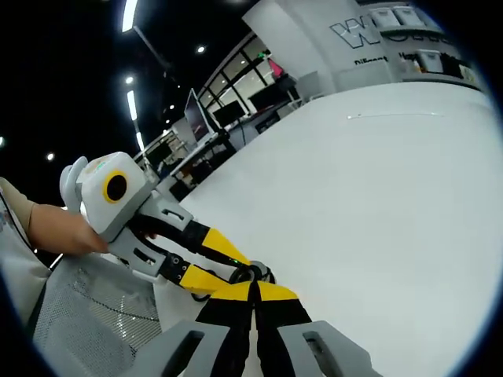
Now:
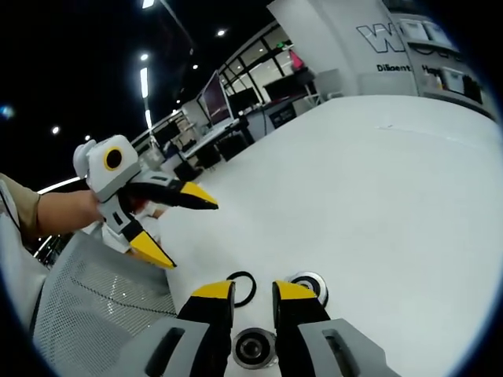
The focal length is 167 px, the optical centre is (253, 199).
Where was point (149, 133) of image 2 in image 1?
[143, 155]
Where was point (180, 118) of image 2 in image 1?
[171, 138]
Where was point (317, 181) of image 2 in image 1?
[281, 179]
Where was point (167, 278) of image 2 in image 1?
[153, 285]
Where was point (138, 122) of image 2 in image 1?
[131, 146]
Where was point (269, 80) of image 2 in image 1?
[253, 91]
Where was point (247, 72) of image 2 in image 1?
[231, 86]
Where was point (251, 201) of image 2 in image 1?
[223, 206]
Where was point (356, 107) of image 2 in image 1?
[331, 104]
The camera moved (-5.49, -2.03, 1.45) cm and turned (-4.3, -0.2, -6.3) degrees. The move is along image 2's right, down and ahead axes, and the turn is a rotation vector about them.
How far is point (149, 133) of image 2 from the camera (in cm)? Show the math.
Match in image 1: (143, 155)
Lens distortion: too large to triangulate
Depth ≈ 373.6 cm
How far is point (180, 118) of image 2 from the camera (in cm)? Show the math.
Match in image 1: (171, 138)
Lens distortion: too large to triangulate
Depth ≈ 406.0 cm
